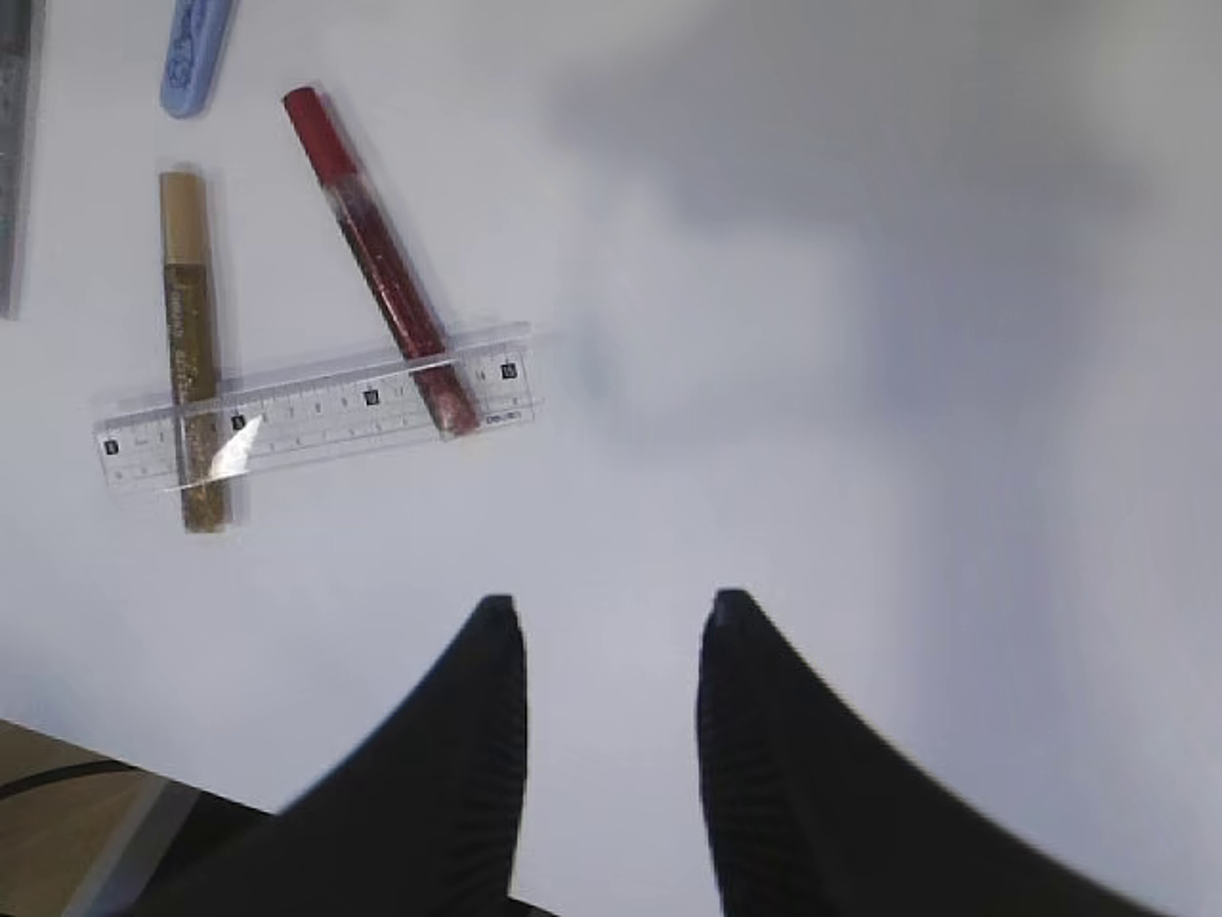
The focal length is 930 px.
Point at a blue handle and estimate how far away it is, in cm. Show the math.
Pixel: (197, 33)
Edges: (169, 53), (216, 61)
Apparent size = √((216 − 169)² + (61 − 53)²) = 48 px
Physical size ≈ 1.6 cm
Depth = focal length × physical size / apparent size = 930 × 1.6 / 48 = 31.0 cm
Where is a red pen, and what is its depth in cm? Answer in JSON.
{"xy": [363, 224], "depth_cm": 32.3}
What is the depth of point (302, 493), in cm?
34.9
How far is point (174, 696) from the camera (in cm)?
36.7
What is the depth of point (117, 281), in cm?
35.0
